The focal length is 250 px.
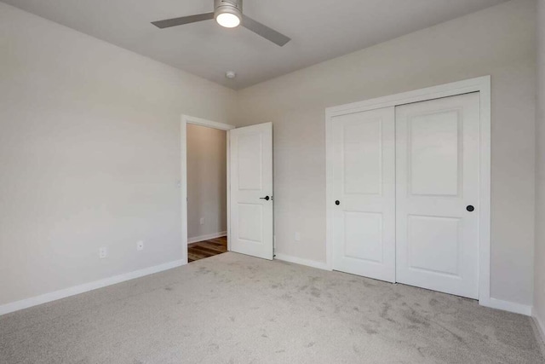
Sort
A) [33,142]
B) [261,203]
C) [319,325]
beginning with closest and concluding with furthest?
[319,325] < [33,142] < [261,203]

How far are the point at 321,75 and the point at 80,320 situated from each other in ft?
11.9

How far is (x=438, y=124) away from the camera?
259 centimetres

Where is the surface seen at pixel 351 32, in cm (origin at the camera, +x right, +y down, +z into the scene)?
(83, -157, 269)

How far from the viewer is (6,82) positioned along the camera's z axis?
2.26 m

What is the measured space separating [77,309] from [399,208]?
131 inches

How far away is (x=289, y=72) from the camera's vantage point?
144 inches

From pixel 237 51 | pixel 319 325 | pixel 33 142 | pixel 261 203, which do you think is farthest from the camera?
pixel 261 203

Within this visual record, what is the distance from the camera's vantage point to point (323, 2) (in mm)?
2256

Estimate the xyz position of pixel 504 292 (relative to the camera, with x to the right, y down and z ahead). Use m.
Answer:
(2.05, 0.98, 2.25)

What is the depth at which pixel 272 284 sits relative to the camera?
2848mm

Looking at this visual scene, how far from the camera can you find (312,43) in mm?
2877

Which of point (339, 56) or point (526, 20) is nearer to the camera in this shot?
point (526, 20)

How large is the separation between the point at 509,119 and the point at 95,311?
4002 mm

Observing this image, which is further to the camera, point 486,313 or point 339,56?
point 339,56

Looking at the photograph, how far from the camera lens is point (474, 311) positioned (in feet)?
7.26

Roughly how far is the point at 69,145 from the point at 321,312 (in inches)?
116

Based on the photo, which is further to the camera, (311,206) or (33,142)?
(311,206)

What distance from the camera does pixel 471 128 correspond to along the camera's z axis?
2410 millimetres

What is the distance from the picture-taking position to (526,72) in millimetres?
2152

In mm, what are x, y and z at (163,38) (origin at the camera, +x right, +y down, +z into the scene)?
(-1196, -1564, 2787)

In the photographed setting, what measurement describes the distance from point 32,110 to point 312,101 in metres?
3.02

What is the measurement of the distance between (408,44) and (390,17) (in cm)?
45
